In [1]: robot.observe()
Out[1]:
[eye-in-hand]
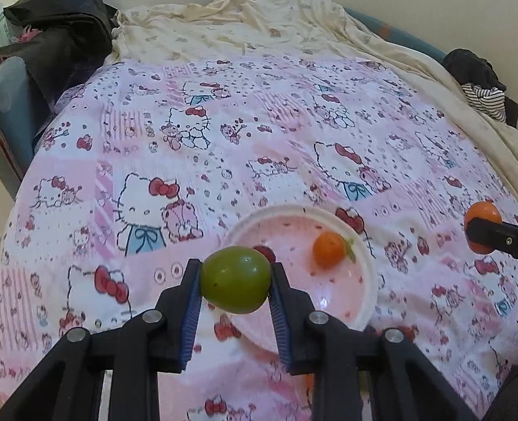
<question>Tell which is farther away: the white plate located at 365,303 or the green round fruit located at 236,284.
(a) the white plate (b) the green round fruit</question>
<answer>(a) the white plate</answer>
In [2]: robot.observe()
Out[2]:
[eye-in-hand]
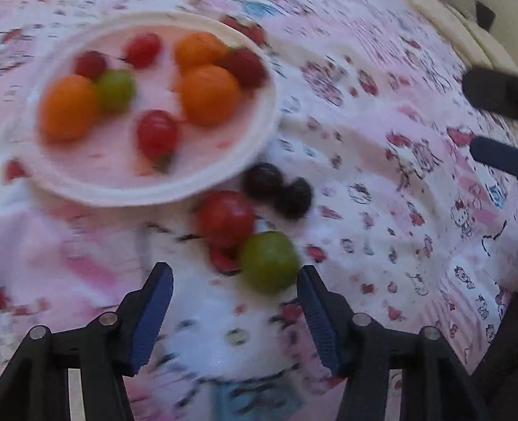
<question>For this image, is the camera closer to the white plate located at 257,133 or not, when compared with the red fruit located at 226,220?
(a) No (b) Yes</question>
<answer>(a) No</answer>
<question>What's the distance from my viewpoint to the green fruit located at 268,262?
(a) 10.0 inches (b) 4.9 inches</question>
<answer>(b) 4.9 inches</answer>
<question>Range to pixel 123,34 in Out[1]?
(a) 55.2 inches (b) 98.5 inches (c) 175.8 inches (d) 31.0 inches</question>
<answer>(d) 31.0 inches</answer>
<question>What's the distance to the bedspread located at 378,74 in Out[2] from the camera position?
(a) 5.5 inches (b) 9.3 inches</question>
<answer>(b) 9.3 inches</answer>
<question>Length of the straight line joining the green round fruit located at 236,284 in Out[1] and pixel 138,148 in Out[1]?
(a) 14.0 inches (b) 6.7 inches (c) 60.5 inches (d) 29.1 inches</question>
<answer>(a) 14.0 inches</answer>
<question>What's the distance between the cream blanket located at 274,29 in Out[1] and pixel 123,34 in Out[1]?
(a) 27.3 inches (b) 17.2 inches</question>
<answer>(a) 27.3 inches</answer>
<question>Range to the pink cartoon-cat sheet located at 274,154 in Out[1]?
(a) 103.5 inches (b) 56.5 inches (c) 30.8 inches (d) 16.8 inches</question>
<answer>(d) 16.8 inches</answer>
